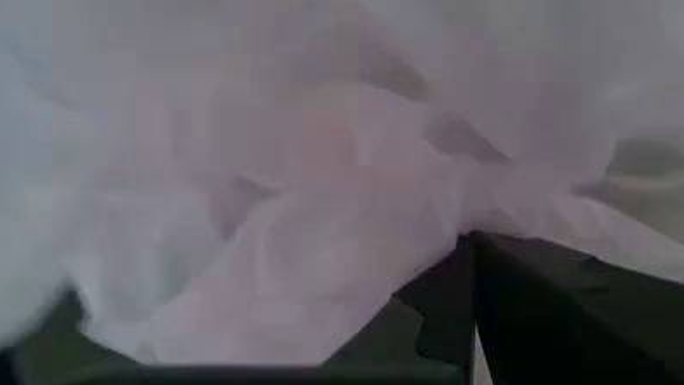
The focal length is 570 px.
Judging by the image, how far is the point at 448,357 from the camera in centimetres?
6.0

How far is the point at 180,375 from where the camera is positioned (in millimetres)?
38

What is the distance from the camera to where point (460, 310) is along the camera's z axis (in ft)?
0.235

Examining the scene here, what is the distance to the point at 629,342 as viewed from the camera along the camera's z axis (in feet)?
0.168

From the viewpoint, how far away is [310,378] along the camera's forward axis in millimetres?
38
